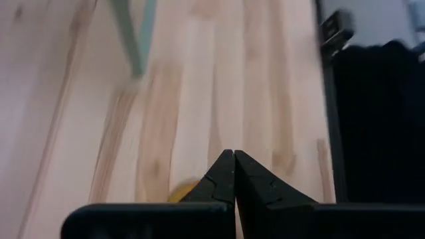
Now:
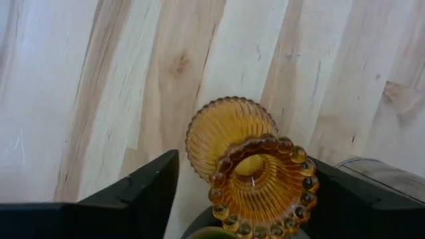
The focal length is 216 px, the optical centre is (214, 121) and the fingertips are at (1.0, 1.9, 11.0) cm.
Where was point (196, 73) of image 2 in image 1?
[166, 171]
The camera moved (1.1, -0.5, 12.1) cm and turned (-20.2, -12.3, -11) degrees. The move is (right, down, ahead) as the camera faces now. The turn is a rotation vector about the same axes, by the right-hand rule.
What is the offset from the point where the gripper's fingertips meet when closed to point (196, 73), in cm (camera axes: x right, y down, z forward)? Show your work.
Same point in image 1: (166, 171)
Lens distortion: small, but the parallax is too slight for a reliable depth
Depth ~ 17.0 cm
Right of the camera = (x - centre x) * depth / focal length = (196 - 214) * 17.0 / 216 = -1.4 cm
Down from the camera = (y - centre y) * depth / focal length = (73 - 121) * 17.0 / 216 = -3.8 cm
From the fingertips = (right, down, depth) - fingertips = (-1.4, -3.8, 17.0) - (1.0, 1.9, 11.0) = (-2.4, -5.7, 6.0) cm
Between the fingers? no
